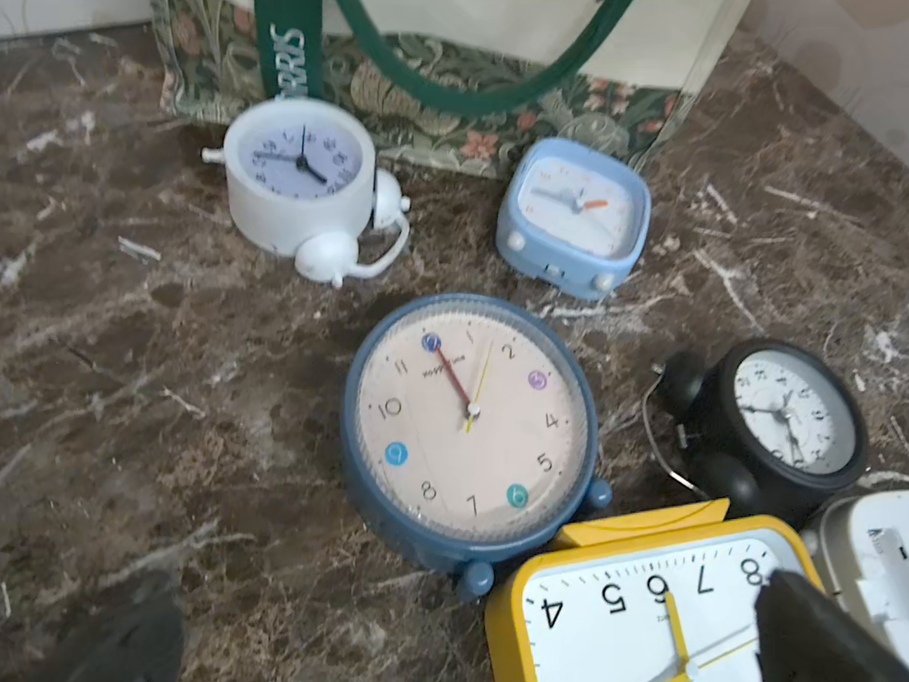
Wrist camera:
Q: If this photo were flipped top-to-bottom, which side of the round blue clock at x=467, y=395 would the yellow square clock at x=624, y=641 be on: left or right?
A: right
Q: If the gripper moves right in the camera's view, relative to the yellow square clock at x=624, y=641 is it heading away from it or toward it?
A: toward it
